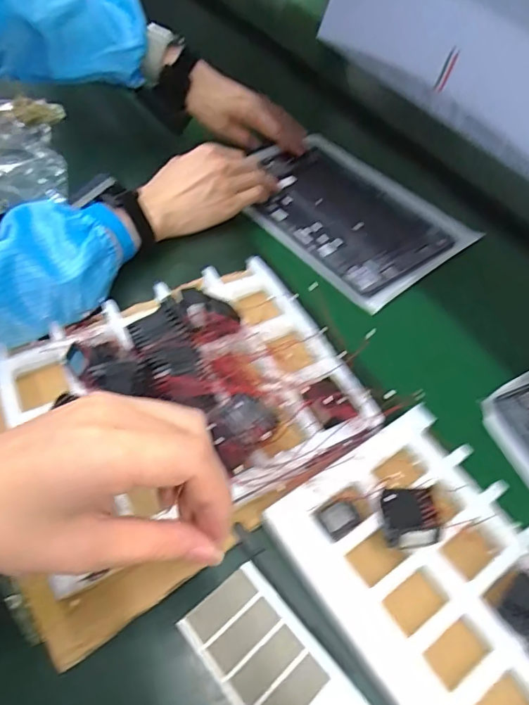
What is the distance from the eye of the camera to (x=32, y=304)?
399mm

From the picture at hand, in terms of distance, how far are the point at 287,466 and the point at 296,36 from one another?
3.544 ft

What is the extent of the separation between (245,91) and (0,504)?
0.560m

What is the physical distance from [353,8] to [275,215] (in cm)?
31.5

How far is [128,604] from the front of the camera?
1.017 ft

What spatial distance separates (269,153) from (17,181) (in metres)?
0.311

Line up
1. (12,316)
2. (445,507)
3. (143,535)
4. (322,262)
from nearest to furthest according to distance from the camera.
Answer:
(143,535) → (445,507) → (12,316) → (322,262)

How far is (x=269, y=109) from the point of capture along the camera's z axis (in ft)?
2.027

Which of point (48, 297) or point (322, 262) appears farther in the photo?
point (322, 262)

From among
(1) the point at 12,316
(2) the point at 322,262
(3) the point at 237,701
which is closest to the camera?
(3) the point at 237,701

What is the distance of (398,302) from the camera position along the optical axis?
51.3 centimetres

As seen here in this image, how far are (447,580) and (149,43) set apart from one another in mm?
603

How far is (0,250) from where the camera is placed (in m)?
0.382

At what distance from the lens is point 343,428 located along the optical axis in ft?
1.206

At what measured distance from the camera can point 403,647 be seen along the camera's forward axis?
0.295 m

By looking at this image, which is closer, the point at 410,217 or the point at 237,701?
the point at 237,701

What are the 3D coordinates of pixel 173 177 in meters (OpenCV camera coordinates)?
(-0.098, -0.187, 0.523)

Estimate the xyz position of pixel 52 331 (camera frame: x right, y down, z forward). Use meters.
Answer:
(-0.184, -0.018, 0.424)

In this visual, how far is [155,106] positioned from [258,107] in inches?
5.43

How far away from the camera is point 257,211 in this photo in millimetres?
580

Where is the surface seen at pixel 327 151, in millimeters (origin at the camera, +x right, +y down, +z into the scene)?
(84, -269, 653)

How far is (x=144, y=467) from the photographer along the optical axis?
19.4 centimetres
